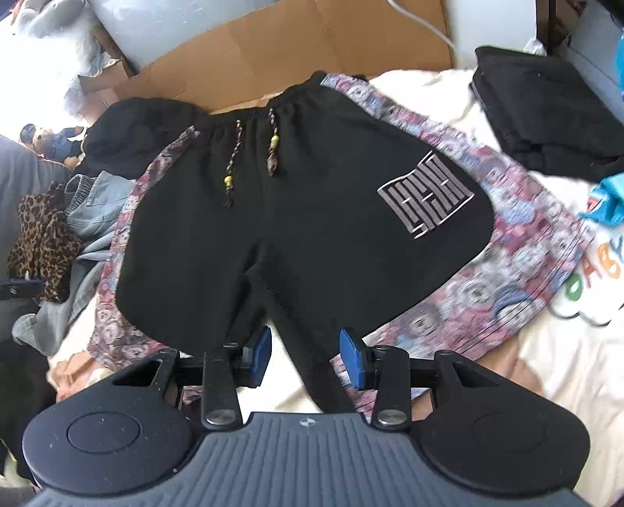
- which nearer the surface at (298, 218) or the grey square logo seen at (427, 195): the grey square logo seen at (427, 195)
- depth reading for the surface at (167, 35): 479 mm
- depth at the cardboard sheet seen at (296, 51): 484 mm
- depth of the surface at (530, 112): 261 mm
